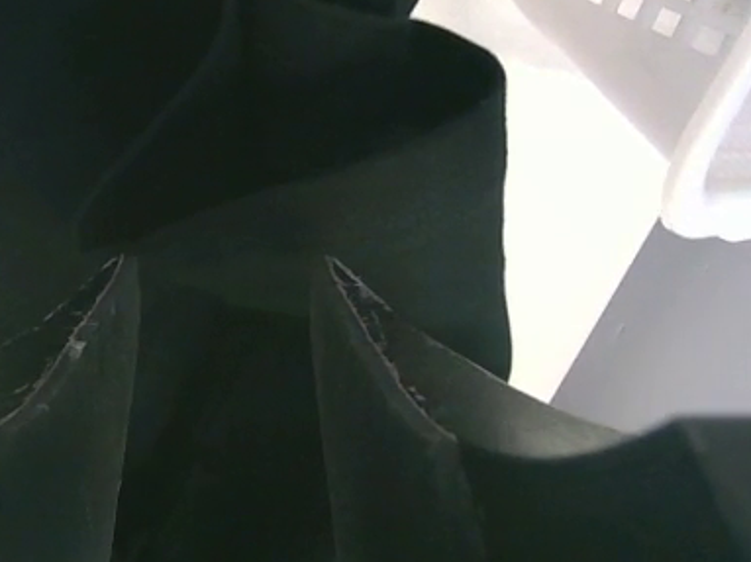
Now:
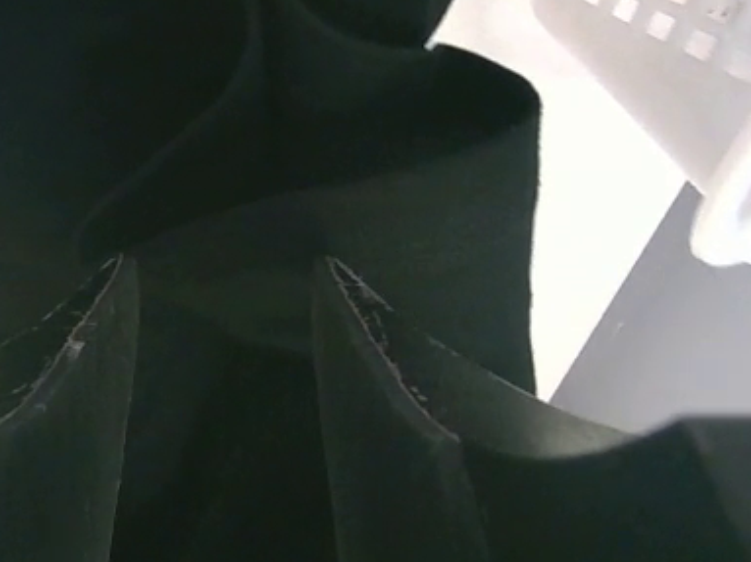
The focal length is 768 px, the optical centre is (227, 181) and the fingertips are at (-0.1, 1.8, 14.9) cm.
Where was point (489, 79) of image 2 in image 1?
[458, 54]
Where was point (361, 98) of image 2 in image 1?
[333, 66]
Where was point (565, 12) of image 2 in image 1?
out of view
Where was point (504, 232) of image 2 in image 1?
[477, 204]
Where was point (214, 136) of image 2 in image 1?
[193, 102]
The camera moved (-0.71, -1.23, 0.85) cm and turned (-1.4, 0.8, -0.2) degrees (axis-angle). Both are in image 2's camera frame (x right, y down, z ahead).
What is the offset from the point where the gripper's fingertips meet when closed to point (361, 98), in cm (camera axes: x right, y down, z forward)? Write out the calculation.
Same point in image 1: (333, 66)
Lens distortion: small
Corrected for the turn = (333, 66) rotated by (1.4, -0.8, 0.2) degrees = (323, 47)
Disparity in y = 47 - 98 = -51 px
Pixels from centre = 47 - 181 = -134 px
Depth = (focal length × move down - pixels from centre × move ahead) / disparity = (768 × (-1.23) - (-134) × 0.85) / (-51) = (-944.64 - (-113.9)) / (-51) = -830.74 / (-51) = 16.3 cm
Right of the camera = (x - centre x) × depth / focal length = (361 - 227) × 16.3 / 768 = 2.8 cm
Down from the camera = (y - centre y) × depth / focal length = (98 - 181) × 16.3 / 768 = -1.8 cm
From the fingertips = (right, down, depth) - fingertips = (2.8, -1.8, 16.3) - (-0.1, 1.8, 14.9) = (2.9, -3.6, 1.4) cm
Between the fingers? no
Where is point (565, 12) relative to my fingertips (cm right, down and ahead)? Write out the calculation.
Same point in image 1: out of view, so can't triangulate
Estimated depth ≈ 24.7 cm
Right of the camera = (x - centre x) × depth / focal length = (565 - 227) × 24.7 / 768 = 10.9 cm
Down from the camera = (y - centre y) × depth / focal length = (12 - 181) × 24.7 / 768 = -5.4 cm
From the fingertips = (right, down, depth) - fingertips = (10.9, -5.4, 24.7) - (-0.1, 1.8, 14.9) = (11.0, -7.2, 9.8) cm
Between the fingers? no
